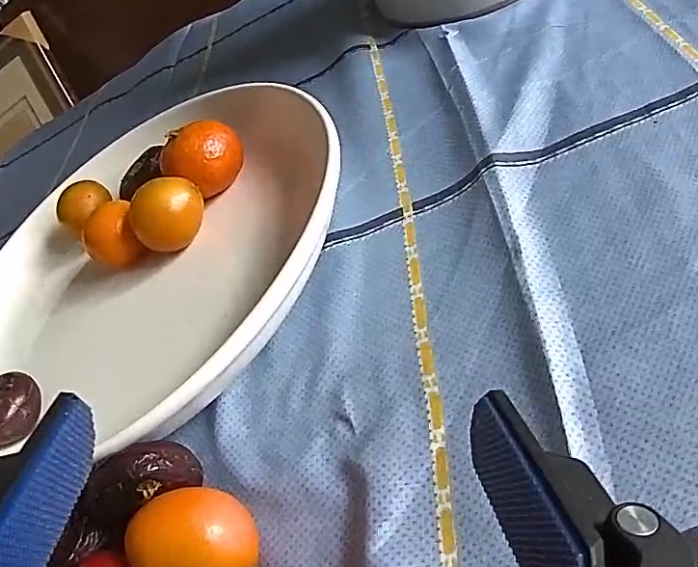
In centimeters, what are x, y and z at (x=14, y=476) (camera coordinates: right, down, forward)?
(-5.2, 3.2, 8.0)

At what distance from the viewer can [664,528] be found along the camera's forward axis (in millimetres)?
73

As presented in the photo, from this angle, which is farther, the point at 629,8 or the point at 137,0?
the point at 137,0

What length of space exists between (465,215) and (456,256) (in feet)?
0.065

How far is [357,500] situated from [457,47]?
24.9cm

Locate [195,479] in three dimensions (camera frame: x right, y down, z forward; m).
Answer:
(-0.050, 0.067, 0.188)

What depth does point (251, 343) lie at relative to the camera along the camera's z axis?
0.196 m

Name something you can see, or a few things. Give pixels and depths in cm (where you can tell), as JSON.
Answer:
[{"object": "white plate", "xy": [272, 283]}, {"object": "dark brown fruit", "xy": [4, 408], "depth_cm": 23.4}]

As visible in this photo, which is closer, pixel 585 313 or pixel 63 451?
pixel 63 451

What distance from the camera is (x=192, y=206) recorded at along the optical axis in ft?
0.929

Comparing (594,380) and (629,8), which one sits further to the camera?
(629,8)

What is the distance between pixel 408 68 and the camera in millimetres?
330

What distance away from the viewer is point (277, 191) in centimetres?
29.1

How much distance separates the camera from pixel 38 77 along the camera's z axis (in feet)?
3.529

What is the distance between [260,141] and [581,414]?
22.3 cm

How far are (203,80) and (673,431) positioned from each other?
44.5 centimetres

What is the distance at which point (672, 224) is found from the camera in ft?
0.605

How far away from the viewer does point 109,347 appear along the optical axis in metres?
0.274
